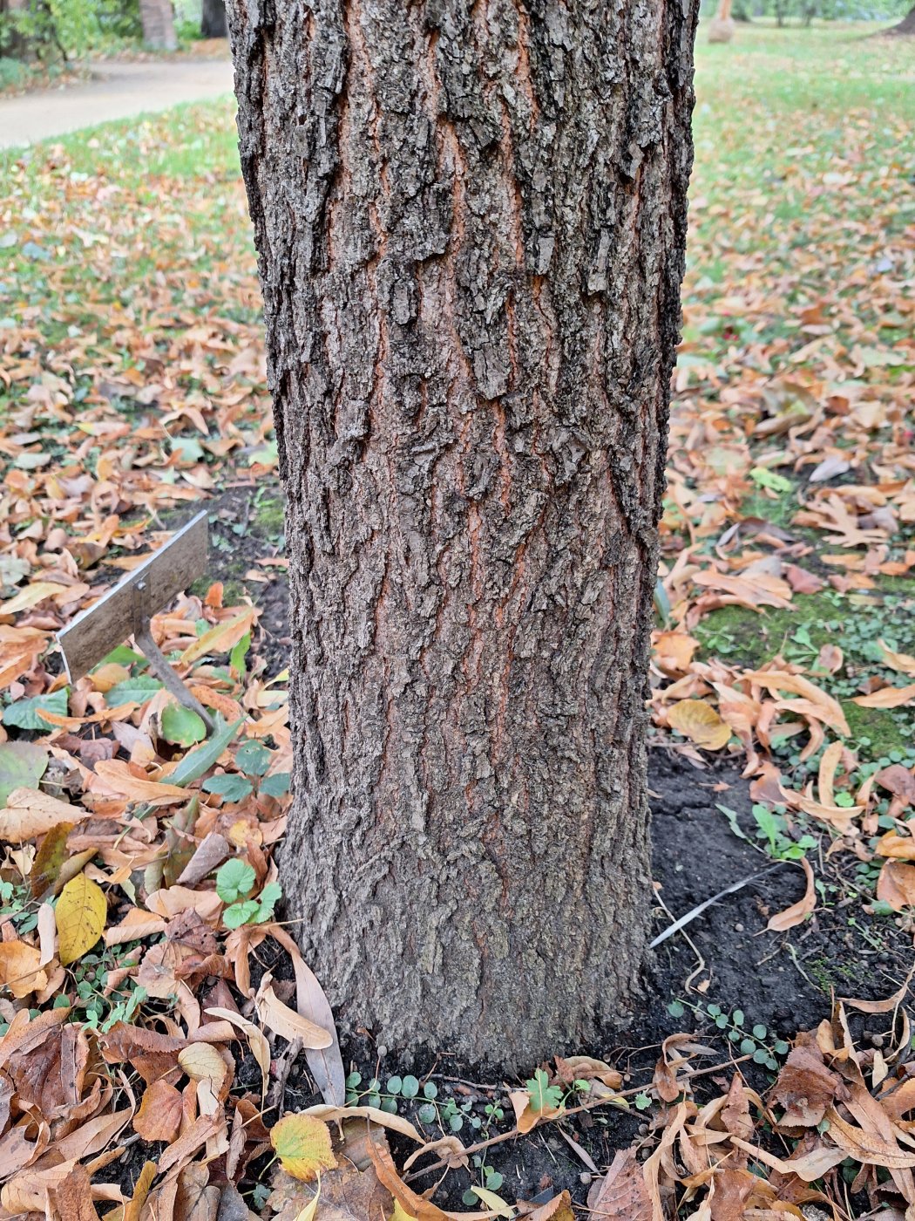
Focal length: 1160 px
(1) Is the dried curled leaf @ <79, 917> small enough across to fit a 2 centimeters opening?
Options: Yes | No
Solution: No
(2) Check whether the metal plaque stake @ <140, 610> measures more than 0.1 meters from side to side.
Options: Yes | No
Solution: Yes
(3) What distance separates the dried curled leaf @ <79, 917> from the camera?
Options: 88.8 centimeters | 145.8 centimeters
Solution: 88.8 centimeters
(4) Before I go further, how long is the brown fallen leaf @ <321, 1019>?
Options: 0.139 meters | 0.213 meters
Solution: 0.139 meters
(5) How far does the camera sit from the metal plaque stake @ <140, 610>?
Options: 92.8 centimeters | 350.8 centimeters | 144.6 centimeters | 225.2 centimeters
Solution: 92.8 centimeters
